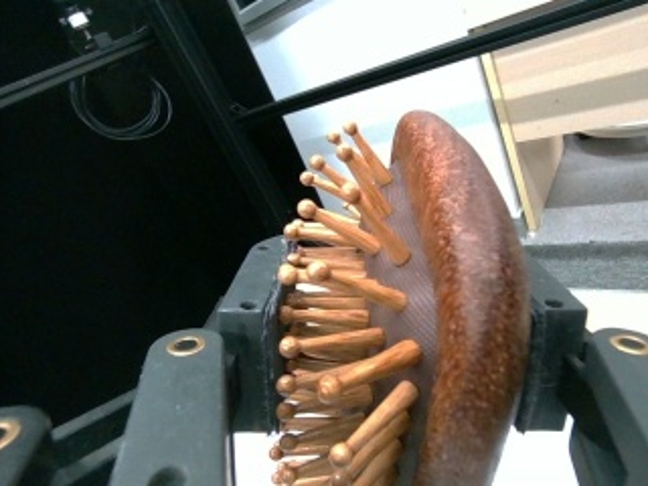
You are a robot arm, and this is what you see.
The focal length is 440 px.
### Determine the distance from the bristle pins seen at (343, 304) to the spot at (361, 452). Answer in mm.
Looks like 30 mm.

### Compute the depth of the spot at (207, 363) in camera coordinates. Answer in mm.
About 69 mm.

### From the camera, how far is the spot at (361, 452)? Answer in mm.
74 mm.

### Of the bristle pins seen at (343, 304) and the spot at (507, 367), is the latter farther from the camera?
nope

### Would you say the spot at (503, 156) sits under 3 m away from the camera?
yep

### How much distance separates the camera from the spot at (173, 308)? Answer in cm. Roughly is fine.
Around 142 cm.

